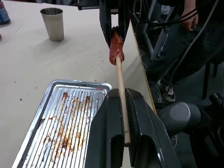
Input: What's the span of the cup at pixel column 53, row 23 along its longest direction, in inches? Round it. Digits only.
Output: 4
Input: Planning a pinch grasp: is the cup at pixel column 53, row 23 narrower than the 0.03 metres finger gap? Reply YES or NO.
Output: NO
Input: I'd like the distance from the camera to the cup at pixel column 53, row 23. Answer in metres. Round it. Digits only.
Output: 0.39
